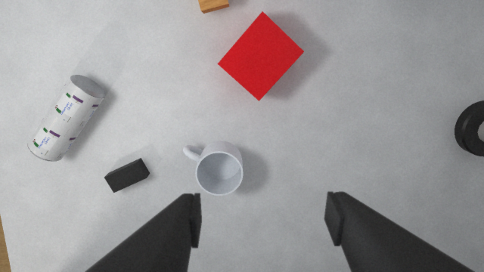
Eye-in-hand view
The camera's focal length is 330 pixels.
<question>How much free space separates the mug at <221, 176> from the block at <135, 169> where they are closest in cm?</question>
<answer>around 8 cm</answer>
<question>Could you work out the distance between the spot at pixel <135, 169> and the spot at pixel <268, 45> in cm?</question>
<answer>around 29 cm</answer>
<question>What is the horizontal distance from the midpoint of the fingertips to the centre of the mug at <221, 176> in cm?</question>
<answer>around 13 cm</answer>
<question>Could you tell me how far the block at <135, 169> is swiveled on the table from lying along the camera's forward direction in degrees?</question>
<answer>around 67°</answer>
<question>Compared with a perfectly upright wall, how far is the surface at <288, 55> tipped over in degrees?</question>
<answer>around 90°</answer>
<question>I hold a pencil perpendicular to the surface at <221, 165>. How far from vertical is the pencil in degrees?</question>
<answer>around 0°</answer>
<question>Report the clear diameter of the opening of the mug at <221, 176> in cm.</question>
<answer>around 7 cm</answer>
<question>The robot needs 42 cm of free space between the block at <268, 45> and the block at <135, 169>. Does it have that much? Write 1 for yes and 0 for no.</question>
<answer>0</answer>
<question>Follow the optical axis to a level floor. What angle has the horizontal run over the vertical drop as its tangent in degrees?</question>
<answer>around 16°</answer>
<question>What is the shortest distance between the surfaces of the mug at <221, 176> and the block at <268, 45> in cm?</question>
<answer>around 9 cm</answer>
